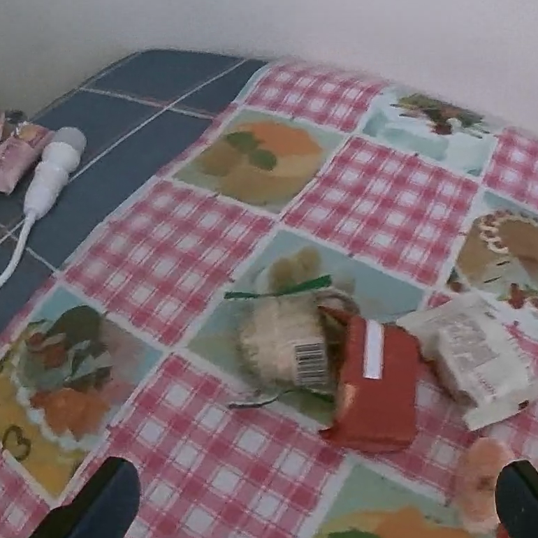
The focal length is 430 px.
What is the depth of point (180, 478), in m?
0.220
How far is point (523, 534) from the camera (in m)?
0.086
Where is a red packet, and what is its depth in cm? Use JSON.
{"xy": [372, 392], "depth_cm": 21.3}
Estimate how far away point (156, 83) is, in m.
0.456
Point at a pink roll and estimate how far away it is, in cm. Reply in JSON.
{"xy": [482, 483], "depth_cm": 19.3}
